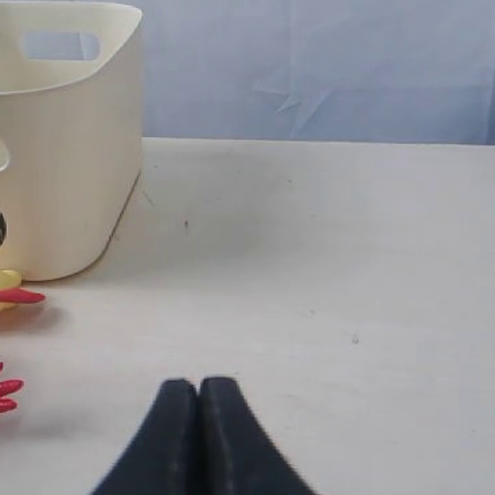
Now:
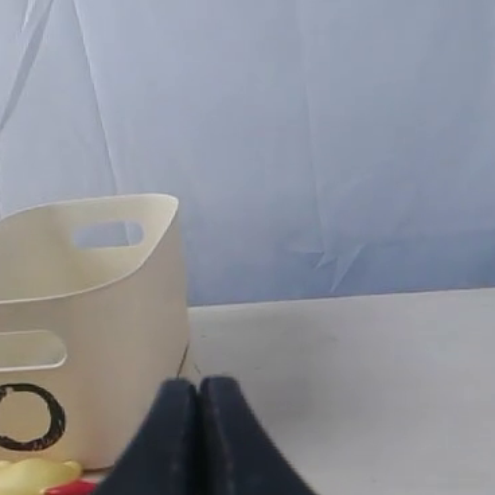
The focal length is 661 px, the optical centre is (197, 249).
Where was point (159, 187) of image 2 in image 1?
[120, 0]
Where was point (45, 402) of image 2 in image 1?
out of view
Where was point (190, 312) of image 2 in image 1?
[144, 142]
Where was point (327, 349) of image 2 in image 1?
[281, 188]
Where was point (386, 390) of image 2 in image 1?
[334, 232]
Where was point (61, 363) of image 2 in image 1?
[2, 169]
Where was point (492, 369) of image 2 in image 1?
[441, 220]
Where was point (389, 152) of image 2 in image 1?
out of view
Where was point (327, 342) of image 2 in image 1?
[282, 182]
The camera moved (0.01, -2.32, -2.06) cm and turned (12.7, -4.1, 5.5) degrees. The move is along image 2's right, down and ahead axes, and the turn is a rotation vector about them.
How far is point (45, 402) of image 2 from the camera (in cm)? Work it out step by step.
In image 1: out of view, so can't triangulate
Estimated depth ≈ 46.3 cm
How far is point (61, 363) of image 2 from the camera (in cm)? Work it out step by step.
In image 1: (2, 169)
Lens distortion: small
Corrected for the turn = (2, 169) rotated by (-12.7, 4.1, -5.5) degrees = (53, 333)
Disparity in y = 333 - 363 = -30 px
Pixels from centre = 333 - 249 = 84 px
Depth = (focal length * move down - pixels from centre * move ahead) / disparity = (661 * (-2.32) - 84 * (-2.06)) / (-30) = (-1533.52 - (-173.04)) / (-30) = -1360.48 / (-30) = 45.3 cm
